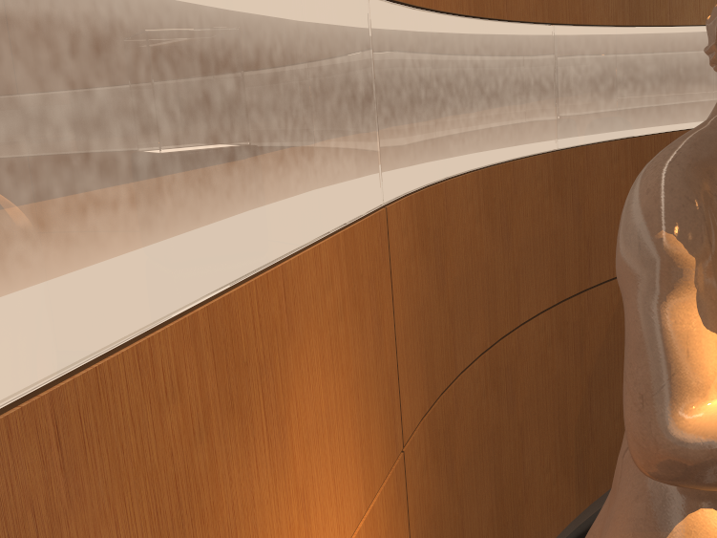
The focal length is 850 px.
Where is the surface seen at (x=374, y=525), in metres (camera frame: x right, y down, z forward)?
(0.03, 0.47, 1.56)

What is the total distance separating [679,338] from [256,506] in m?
0.55

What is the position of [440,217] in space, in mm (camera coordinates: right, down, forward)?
(201, -126, 2058)

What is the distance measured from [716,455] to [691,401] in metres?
0.06

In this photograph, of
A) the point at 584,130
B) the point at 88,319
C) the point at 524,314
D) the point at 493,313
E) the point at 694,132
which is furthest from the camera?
the point at 584,130

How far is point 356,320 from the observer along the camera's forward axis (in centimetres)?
148

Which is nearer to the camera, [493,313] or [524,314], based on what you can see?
[493,313]

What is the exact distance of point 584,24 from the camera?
112 inches

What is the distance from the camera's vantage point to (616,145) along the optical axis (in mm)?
3074

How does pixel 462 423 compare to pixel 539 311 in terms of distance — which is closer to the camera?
pixel 462 423

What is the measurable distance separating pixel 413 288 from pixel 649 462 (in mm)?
1035

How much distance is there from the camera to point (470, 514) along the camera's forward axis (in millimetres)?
2309

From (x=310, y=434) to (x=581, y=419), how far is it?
79.8 inches

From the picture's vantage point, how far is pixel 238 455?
102 cm

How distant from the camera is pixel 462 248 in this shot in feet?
7.26

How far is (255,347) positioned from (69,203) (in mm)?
395

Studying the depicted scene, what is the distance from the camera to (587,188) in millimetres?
2957

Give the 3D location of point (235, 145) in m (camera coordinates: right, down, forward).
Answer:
(-0.15, -0.15, 1.04)

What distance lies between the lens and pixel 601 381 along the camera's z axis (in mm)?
3145

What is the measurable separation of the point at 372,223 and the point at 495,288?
0.94 m

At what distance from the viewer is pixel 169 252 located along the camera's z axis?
886mm

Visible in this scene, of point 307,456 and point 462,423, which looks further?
point 462,423

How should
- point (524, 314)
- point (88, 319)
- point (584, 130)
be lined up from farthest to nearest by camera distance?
point (584, 130), point (524, 314), point (88, 319)
